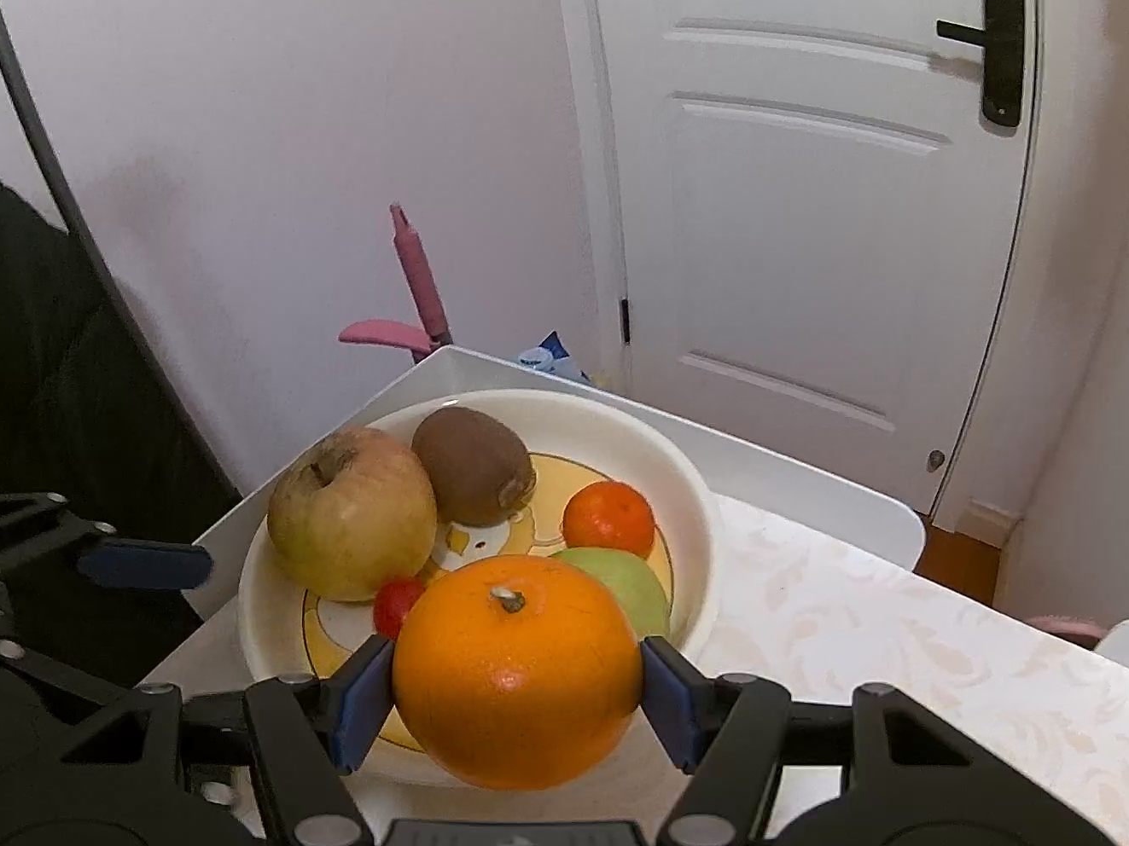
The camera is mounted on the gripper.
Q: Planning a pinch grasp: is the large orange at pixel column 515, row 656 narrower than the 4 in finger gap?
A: Yes
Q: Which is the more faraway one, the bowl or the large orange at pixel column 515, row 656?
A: The bowl
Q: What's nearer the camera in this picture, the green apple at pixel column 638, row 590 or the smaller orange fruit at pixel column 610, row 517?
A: The green apple
